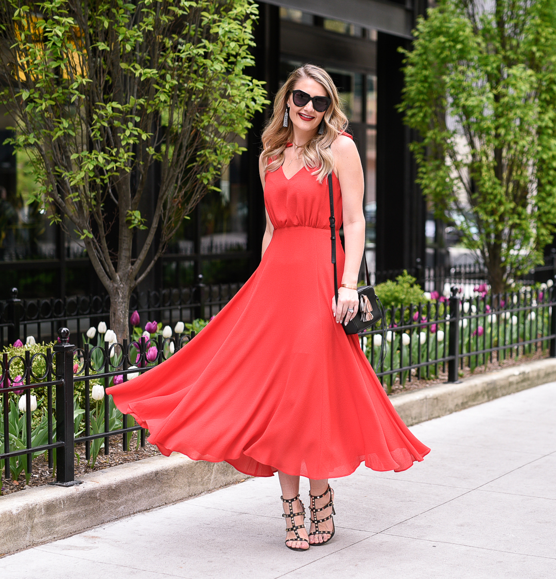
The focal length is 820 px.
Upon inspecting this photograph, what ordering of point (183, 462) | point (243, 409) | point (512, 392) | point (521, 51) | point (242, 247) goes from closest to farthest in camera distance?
point (243, 409), point (183, 462), point (512, 392), point (521, 51), point (242, 247)

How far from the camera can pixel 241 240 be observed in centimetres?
1218

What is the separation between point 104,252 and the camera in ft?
19.2

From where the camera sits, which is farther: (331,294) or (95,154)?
(95,154)

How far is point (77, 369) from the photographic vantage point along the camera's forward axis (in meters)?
4.70

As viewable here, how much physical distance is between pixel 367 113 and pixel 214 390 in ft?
39.0

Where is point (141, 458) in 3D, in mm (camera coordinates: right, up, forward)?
(-762, -946, 4605)

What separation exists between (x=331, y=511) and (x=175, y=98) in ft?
10.2

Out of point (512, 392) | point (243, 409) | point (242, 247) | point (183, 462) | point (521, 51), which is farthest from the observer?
point (242, 247)

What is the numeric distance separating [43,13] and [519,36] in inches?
244

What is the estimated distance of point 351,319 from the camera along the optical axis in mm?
3568

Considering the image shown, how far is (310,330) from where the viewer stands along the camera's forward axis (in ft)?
11.6

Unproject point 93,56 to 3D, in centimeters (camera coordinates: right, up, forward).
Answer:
(-128, 162, 573)

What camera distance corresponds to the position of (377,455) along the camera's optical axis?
3471 millimetres

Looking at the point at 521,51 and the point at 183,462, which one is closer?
the point at 183,462

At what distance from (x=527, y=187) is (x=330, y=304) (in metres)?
6.63

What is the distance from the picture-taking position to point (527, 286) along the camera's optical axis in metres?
14.0

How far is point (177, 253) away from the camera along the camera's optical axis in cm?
1106

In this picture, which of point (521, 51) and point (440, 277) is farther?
point (440, 277)

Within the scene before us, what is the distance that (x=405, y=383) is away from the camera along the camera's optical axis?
6816mm

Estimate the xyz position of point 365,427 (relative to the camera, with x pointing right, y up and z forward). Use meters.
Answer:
(0.37, -0.59, 3.52)

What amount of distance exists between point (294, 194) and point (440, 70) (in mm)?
6428

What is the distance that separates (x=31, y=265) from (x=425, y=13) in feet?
20.9
